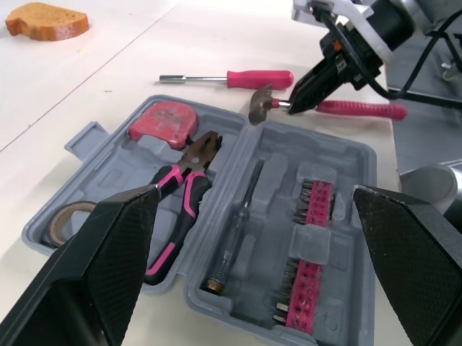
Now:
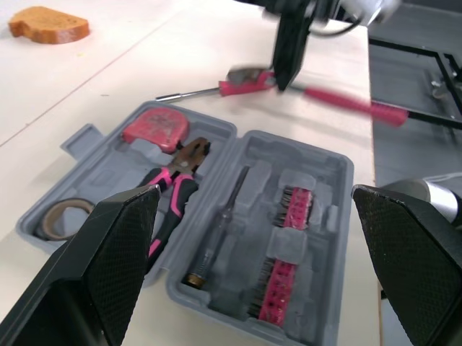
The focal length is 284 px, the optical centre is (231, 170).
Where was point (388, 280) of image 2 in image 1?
on the gripper
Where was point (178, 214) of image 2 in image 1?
[192, 214]
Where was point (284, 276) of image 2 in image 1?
[309, 278]
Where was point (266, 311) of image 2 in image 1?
[293, 316]
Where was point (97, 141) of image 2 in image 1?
[102, 140]
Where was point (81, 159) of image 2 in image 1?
[87, 160]
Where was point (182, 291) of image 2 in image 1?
[201, 298]
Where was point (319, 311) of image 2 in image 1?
[350, 314]
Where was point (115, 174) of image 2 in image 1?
[123, 173]
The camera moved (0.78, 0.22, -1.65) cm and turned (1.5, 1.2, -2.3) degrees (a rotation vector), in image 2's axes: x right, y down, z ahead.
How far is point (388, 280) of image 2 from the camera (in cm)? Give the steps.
In image 1: it moves with the camera, so can't triangulate
Depth: about 8.0 cm
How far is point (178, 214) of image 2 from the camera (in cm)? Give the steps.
In image 1: (192, 214)
Lens distortion: small
Without the rotation = (192, 214) rotated by (-1.5, -1.2, 2.3) degrees = (184, 220)
Disparity in x = 184 - 178 = 6 px, too small to triangulate
Depth: about 23.7 cm
